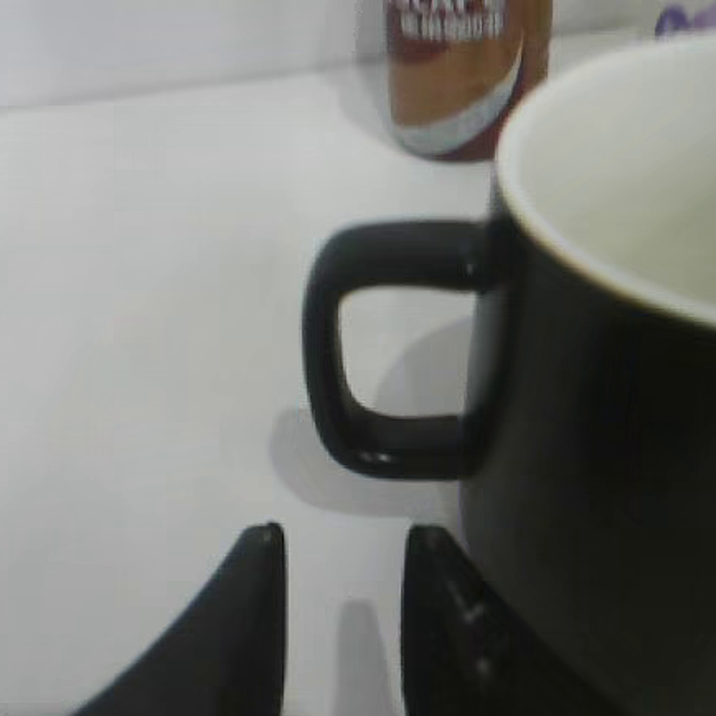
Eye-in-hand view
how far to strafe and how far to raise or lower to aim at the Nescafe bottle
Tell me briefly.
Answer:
42 mm right and 72 mm up, then it's aligned.
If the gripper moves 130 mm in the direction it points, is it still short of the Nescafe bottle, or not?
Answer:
Yes
